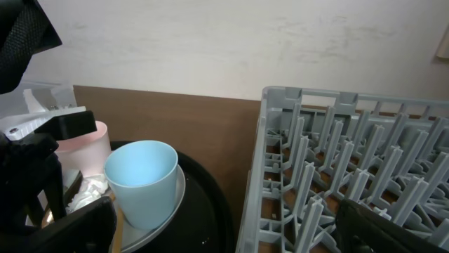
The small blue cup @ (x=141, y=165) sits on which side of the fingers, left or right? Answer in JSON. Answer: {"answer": "left"}
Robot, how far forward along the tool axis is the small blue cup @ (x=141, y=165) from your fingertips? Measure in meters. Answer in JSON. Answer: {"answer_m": 0.160}
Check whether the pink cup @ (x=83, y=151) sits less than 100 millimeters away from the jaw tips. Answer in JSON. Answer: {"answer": false}
